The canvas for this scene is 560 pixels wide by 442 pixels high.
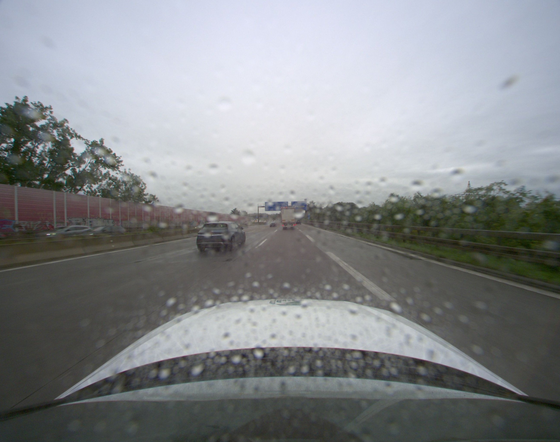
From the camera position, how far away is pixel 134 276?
6049mm

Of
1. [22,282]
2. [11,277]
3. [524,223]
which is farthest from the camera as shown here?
[524,223]

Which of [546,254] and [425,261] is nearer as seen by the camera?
[546,254]

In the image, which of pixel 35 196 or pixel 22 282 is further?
pixel 35 196

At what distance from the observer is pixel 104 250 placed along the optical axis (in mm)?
12118

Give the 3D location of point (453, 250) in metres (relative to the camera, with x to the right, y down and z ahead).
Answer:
(6.52, 1.15, 8.06)

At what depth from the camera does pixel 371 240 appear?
47.3 ft

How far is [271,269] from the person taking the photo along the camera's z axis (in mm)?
6619

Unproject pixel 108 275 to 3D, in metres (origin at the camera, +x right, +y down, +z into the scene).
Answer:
(-5.17, 1.63, 6.17)

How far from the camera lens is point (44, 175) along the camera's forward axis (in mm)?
30049

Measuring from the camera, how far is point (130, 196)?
4032 centimetres

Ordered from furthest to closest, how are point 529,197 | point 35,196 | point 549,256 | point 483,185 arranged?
point 35,196
point 483,185
point 529,197
point 549,256

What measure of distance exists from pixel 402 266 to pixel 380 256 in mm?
1809

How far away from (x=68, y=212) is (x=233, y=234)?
3266cm

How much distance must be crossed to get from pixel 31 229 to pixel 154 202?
2308cm

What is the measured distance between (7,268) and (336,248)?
13.7 m

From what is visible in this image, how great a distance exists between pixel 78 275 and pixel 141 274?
1954mm

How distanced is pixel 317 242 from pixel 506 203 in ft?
37.8

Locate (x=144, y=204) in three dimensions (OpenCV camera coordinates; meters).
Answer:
(-29.97, -3.17, 45.13)

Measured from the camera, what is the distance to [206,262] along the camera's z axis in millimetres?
9205

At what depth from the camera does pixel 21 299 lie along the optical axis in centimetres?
435

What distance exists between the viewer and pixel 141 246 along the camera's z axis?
48.2 feet

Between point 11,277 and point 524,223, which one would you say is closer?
point 11,277
